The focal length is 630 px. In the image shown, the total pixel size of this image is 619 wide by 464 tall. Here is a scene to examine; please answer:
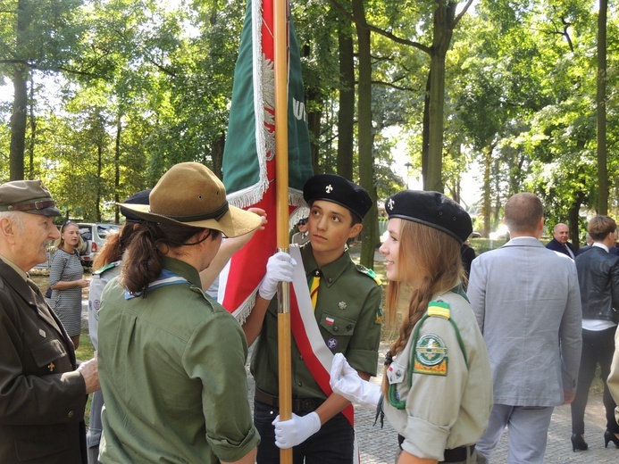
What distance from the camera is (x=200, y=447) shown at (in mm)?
2033

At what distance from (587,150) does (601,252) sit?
50.4 ft

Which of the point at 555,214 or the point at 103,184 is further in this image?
the point at 103,184

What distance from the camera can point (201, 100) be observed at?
57.5ft

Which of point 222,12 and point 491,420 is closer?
point 491,420

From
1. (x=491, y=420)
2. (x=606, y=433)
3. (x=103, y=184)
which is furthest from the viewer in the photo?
(x=103, y=184)

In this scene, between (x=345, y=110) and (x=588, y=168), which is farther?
(x=588, y=168)

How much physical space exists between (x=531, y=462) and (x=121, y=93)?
48.1 ft

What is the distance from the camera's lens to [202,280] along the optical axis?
9.48 feet

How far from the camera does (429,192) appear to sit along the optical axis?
2.46 meters

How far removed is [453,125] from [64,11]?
16061 millimetres

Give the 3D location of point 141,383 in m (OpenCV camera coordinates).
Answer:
(-0.54, 0.48, 2.01)

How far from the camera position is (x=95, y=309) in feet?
11.6

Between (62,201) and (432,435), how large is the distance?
32.0m

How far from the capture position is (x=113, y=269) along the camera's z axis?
3.53 m

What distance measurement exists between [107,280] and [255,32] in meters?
1.57

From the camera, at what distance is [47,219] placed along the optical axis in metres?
3.07

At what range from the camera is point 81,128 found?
30781 mm

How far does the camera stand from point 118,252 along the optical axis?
11.6 feet

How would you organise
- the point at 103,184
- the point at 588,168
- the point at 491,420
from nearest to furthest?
1. the point at 491,420
2. the point at 588,168
3. the point at 103,184

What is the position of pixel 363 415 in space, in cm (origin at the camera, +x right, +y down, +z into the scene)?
(62, 208, 713)

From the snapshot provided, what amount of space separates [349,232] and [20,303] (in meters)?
1.67

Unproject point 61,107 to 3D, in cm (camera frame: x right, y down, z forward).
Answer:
(-672, -337, 1703)
